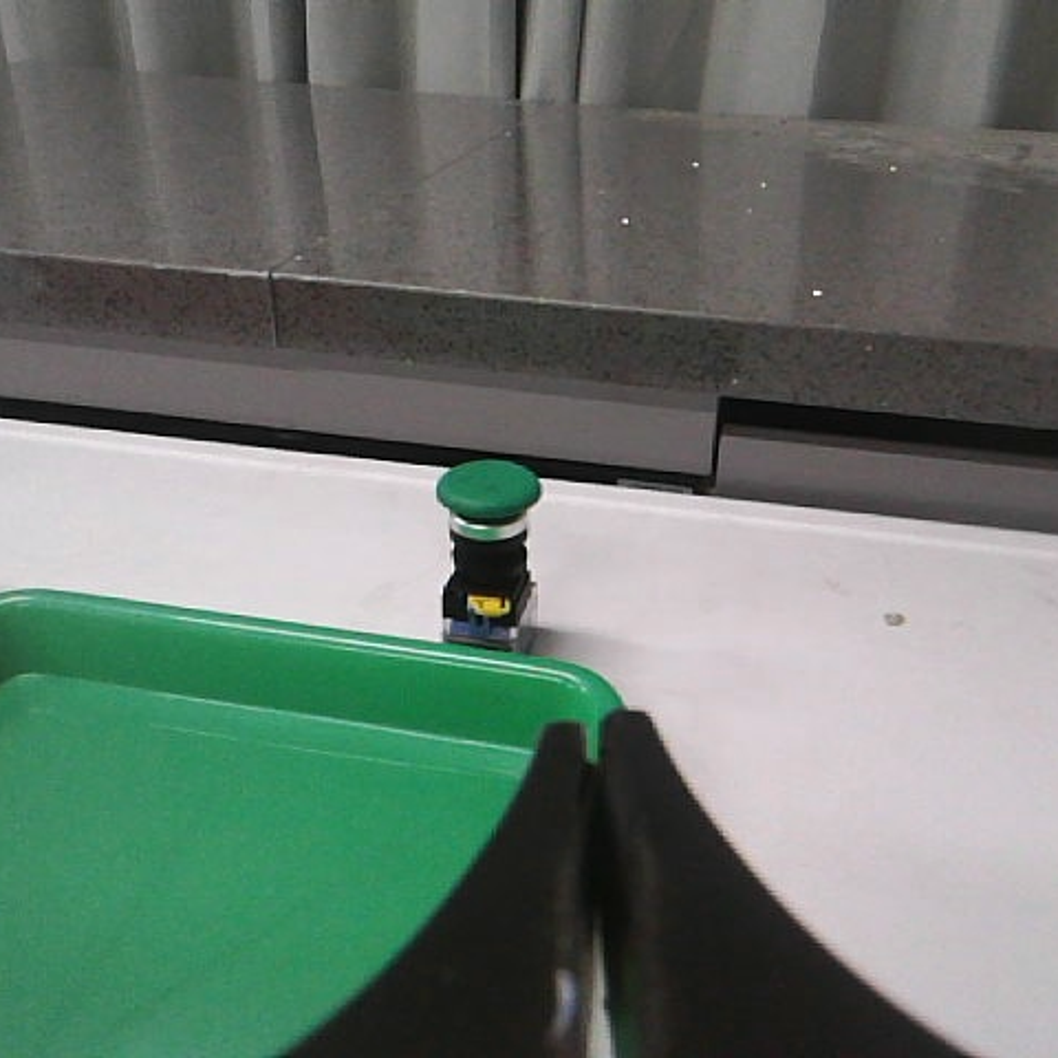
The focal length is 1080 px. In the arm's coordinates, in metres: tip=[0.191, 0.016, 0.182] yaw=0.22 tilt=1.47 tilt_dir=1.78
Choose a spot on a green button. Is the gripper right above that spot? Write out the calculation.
Green button: at (488, 554)
Going straight down, the gripper lands: below the picture
Error right in the picture ≈ -0.034 m
Error up in the picture ≈ 0.255 m
Picture right, in the arm's axes = (cos(yaw), sin(yaw)) = (cos(0.22), sin(0.22)) = (0.976, 0.218)
Picture up, in the arm's axes = (-sin(yaw), cos(yaw)) = (-0.218, 0.976)
Move = error right × picture right + error up × picture up = -0.034 × (0.976, 0.218) + 0.255 × (-0.218, 0.976) = (-0.089, 0.241) m
New position = tip + move = (0.191, 0.016) + (-0.089, 0.241) = (0.102, 0.257) m
Distance to move = √((-0.089)² + 0.241²) = 0.257 m
Lined up (within 0.02 m)? 0.257 ≥ 0.02, so no
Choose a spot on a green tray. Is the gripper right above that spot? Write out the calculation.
Green tray: at (177, 818)
Going straight down, the gripper lands: below the picture
Error right in the picture ≈ -0.126 m
Error up in the picture ≈ 0.177 m
Picture right, in the arm's axes = (cos(yaw), sin(yaw)) = (cos(0.22), sin(0.22)) = (0.976, 0.218)
Picture up, in the arm's axes = (-sin(yaw), cos(yaw)) = (-0.218, 0.976)
Move = error right × picture right + error up × picture up = -0.126 × (0.976, 0.218) + 0.177 × (-0.218, 0.976) = (-0.162, 0.145) m
New position = tip + move = (0.191, 0.016) + (-0.162, 0.145) = (0.029, 0.161) m
Distance to move = √((-0.162)² + 0.145²) = 0.217 m
Lined up (within 0.02 m)? 0.217 ≥ 0.02, so no
